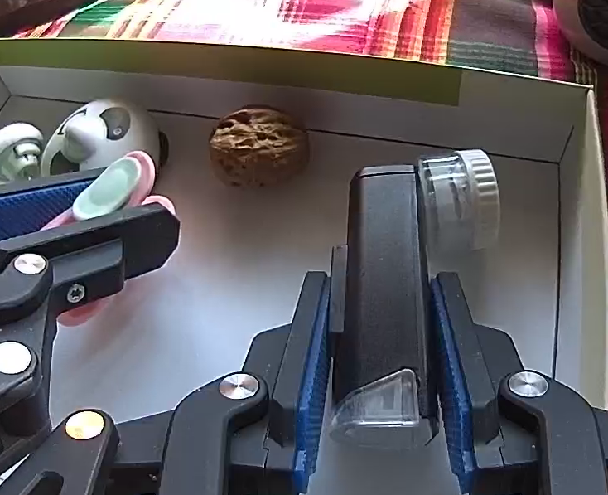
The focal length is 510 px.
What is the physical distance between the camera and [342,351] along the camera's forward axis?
0.104 metres

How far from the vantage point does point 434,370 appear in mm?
95

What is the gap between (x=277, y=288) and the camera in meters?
0.143

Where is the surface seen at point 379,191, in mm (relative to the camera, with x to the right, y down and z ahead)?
(18, -13, 121)

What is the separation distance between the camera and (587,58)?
0.549 ft

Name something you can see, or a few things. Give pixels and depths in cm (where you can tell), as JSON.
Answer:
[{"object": "clear ribbed cap", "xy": [462, 201]}, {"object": "dark phone", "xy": [20, 2], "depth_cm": 23.4}]

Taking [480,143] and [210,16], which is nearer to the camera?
[480,143]

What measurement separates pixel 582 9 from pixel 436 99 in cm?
7.1

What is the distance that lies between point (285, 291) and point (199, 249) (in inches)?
1.20

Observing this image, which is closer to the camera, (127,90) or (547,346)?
(547,346)

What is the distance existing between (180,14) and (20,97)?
8.6 centimetres

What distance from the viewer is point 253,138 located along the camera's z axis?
0.457 ft

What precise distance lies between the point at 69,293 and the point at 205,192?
0.068 meters

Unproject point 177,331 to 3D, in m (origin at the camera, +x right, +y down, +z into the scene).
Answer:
(-0.036, 0.024, 0.142)

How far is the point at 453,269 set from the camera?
0.448 feet

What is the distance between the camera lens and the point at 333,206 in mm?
152

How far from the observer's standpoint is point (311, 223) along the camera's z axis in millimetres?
151

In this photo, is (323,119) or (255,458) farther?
(323,119)
